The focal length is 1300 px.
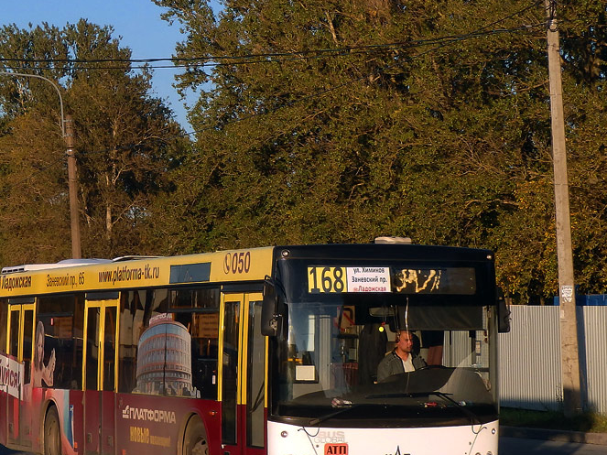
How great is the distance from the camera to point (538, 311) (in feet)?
89.5

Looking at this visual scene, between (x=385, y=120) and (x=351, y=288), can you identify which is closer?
(x=351, y=288)

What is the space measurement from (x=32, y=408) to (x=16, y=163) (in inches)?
2047

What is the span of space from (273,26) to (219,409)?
36438mm

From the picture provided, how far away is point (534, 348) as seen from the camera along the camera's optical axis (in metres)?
27.4

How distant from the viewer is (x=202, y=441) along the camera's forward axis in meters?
13.1

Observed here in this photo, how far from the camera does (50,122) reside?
2722 inches

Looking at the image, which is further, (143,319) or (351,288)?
(143,319)

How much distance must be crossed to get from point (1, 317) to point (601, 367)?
1172cm

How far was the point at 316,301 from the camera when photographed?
11.9 meters

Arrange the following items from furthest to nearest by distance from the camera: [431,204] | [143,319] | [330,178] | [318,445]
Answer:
[330,178] > [431,204] > [143,319] > [318,445]

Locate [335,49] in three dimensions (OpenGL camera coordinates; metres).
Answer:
(1.03, 5.73, -42.04)

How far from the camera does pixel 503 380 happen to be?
28.6 meters

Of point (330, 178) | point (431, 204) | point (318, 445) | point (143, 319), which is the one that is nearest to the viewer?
point (318, 445)

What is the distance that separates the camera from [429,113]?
37100 millimetres

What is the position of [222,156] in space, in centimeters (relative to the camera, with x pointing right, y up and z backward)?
(-299, 265, -4820)

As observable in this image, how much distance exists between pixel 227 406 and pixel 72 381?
4.48 metres

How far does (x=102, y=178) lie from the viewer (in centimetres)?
6560

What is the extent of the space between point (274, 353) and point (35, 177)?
54179mm

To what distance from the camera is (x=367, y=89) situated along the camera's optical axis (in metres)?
39.8

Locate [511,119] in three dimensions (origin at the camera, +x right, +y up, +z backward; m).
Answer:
(5.55, 2.89, -34.98)

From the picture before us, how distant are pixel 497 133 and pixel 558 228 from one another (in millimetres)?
12612

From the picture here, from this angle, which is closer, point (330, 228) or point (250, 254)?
point (250, 254)
